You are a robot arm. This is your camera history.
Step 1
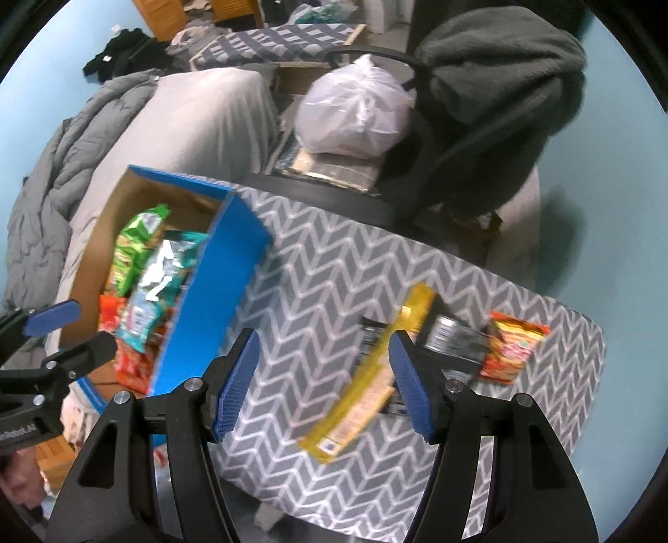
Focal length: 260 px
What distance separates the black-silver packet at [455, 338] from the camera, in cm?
19.4 centimeters.

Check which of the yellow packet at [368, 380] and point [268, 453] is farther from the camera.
Probably point [268, 453].

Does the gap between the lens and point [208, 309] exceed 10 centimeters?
yes

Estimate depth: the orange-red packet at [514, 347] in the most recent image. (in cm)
About 19.9 centimeters from the camera.

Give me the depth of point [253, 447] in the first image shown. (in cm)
Roughly 25.6 centimeters.

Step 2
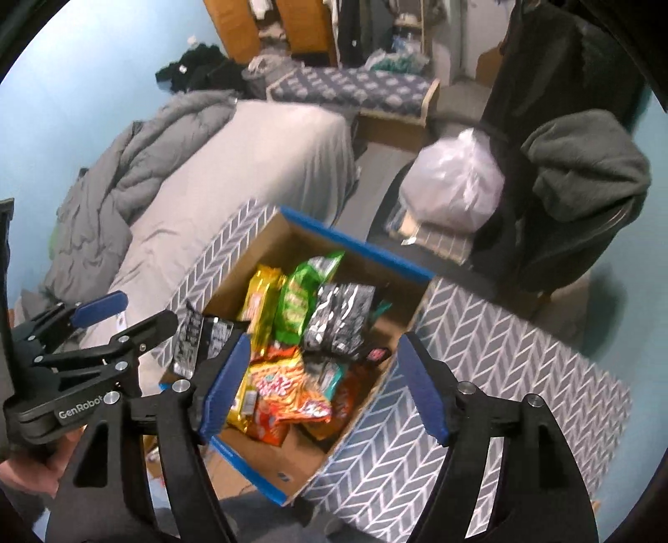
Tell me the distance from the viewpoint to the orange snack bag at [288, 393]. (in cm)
The depth is 22.0 centimeters.

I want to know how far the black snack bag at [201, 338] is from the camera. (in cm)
Depth: 27.2 centimeters.

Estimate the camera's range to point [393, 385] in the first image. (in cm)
21.4 centimeters or so.

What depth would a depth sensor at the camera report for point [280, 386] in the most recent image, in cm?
The depth is 22.1 centimeters.

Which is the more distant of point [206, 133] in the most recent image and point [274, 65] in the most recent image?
Probably point [274, 65] in the most recent image.

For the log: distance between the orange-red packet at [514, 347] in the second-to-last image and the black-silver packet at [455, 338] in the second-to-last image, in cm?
Roughly 8.2 centimeters.

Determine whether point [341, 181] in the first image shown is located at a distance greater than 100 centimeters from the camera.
no

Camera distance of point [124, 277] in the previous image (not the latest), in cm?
That's 23.9 centimeters.

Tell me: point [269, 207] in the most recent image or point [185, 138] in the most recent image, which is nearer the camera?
Going with point [269, 207] in the most recent image.

